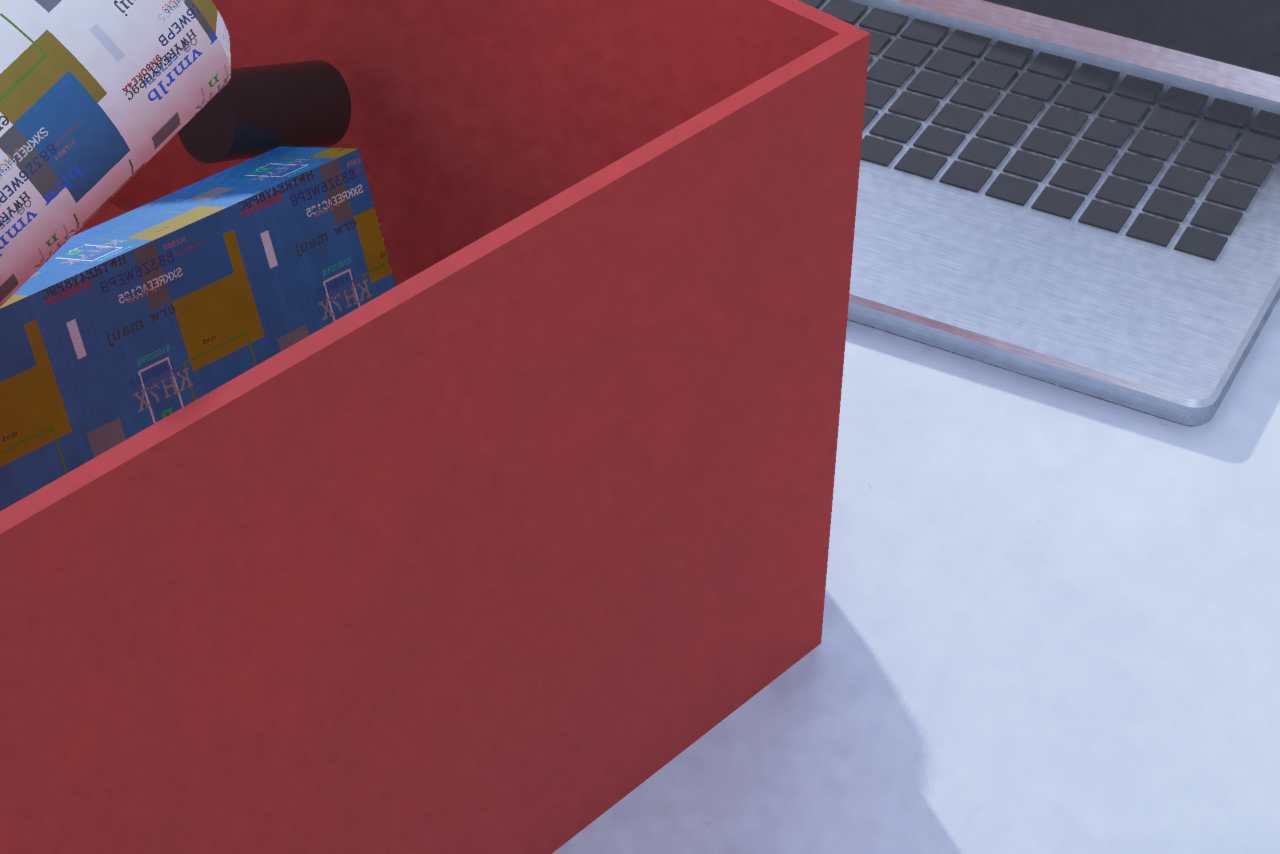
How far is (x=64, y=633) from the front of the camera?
1.720 ft

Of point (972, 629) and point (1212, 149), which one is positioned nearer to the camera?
point (972, 629)

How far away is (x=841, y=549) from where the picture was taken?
82.7 cm

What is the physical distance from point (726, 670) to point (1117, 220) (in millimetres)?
297

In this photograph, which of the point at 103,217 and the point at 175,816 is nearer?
the point at 175,816

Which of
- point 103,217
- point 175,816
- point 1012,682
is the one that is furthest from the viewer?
point 103,217

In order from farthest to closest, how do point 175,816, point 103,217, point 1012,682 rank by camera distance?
point 103,217 → point 1012,682 → point 175,816

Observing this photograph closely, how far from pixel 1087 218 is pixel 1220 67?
0.407ft

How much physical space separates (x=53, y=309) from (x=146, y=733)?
162 mm

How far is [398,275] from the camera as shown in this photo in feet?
2.801

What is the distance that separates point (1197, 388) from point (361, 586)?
1.269ft

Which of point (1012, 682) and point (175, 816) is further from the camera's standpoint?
point (1012, 682)

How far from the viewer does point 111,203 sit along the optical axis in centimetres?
97.3

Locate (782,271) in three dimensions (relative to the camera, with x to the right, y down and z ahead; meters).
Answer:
(0.038, -0.042, 0.674)

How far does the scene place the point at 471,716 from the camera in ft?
2.157

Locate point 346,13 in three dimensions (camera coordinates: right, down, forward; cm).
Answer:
(-9.4, -13.3, 80.4)

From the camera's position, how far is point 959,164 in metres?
0.984

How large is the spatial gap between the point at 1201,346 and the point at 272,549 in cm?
44.0

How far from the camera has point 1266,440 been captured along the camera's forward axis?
87.4 cm

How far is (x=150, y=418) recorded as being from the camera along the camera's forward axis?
703 mm

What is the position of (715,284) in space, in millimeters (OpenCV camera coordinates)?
(20, -37, 652)

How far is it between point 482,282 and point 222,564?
0.289 feet

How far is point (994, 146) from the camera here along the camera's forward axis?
99.4 cm
